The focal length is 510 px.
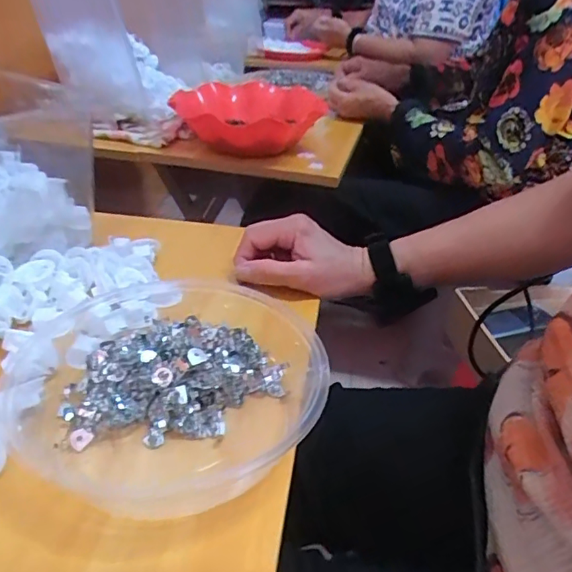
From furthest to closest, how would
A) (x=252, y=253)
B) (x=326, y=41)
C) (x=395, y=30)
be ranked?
(x=326, y=41) → (x=395, y=30) → (x=252, y=253)

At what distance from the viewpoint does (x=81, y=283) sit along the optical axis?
42.4 centimetres

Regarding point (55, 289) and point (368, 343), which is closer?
point (55, 289)

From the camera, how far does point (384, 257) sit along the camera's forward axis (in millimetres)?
482

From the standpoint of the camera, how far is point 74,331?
0.385 meters

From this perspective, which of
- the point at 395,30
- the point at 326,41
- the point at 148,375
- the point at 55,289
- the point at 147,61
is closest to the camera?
the point at 148,375

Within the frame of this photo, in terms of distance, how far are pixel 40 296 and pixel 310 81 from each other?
3.145 feet

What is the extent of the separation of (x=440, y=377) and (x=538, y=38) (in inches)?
26.47

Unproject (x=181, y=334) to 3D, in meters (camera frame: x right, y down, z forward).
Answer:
(-0.072, 0.033, 0.350)

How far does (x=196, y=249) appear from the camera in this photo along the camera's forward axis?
22.54 inches

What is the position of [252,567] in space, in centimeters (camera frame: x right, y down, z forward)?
(-1.6, 13.8, 25.1)

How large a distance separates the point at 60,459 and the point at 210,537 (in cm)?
10.7

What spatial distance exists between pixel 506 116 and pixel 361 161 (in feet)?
0.783

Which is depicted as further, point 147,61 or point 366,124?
point 147,61

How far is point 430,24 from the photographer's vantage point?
128.3 cm

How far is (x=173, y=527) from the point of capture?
266 mm

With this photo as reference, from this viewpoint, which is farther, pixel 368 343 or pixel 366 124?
pixel 368 343

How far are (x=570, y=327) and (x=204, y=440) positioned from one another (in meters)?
0.234

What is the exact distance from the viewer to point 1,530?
0.865 feet

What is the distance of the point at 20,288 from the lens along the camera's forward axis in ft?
1.336

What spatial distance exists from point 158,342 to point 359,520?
20.0 centimetres

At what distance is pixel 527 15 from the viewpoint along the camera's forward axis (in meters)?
0.701

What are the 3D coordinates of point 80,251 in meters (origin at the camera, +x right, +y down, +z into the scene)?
(-0.184, -0.031, 0.457)
